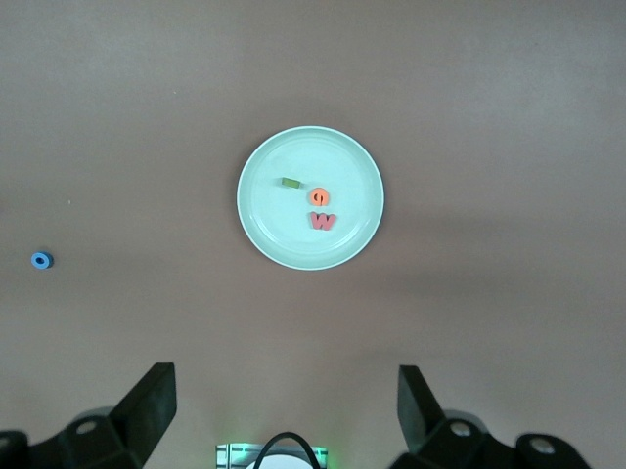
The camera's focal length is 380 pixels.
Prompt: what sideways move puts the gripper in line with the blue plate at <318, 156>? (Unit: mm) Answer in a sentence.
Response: The sideways correction needed to align the end effector with the blue plate at <318, 156> is 18 mm right.

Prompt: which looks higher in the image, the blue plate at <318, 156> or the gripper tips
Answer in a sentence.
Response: In the image, the blue plate at <318, 156> appears higher than the gripper tips.

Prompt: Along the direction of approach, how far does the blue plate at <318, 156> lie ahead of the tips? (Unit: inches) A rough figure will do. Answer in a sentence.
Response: The blue plate at <318, 156> lies ahead of the gripper tips, along the gripper axis, by 14 in.

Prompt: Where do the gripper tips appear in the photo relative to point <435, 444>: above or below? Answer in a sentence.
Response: The gripper tips appear above point <435, 444> in the photo.

